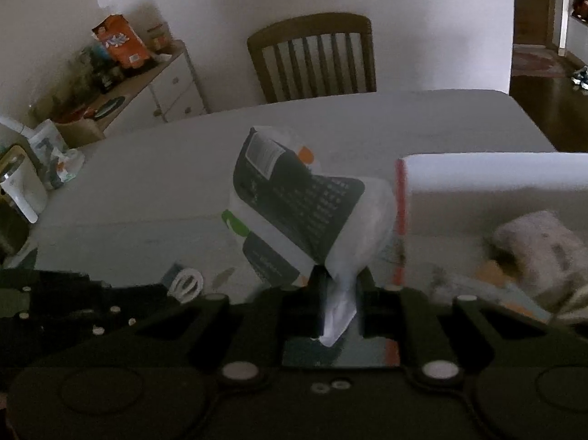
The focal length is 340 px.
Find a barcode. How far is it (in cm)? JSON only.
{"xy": [261, 153], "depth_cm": 16.8}
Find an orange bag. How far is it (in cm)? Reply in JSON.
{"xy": [115, 33], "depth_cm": 90.0}
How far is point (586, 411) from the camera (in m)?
0.034
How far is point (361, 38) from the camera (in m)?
1.095
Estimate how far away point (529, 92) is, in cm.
202.8
